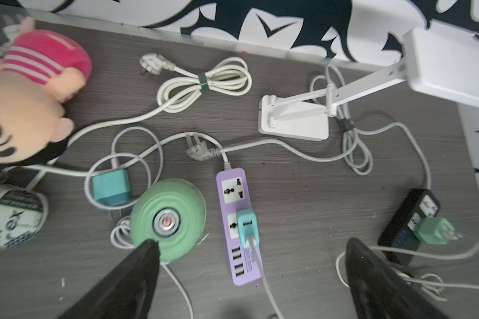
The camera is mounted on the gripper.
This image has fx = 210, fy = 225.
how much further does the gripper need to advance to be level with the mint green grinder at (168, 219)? 10.3 cm.
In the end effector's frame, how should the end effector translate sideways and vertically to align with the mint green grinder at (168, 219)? Left 8.6 cm, down 9.4 cm.
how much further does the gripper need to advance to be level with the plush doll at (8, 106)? 16.5 cm.
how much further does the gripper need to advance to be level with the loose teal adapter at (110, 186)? 17.3 cm.
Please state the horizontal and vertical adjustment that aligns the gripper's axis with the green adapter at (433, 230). Right 33.1 cm, down 22.2 cm.
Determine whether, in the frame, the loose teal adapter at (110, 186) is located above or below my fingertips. Above.
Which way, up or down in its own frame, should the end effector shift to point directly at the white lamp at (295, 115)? Down.
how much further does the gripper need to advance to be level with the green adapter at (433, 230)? 19.4 cm.
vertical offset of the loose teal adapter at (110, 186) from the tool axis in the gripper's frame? Down 11.0 cm.
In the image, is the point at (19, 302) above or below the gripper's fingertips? Below.
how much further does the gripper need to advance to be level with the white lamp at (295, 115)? 27.6 cm.
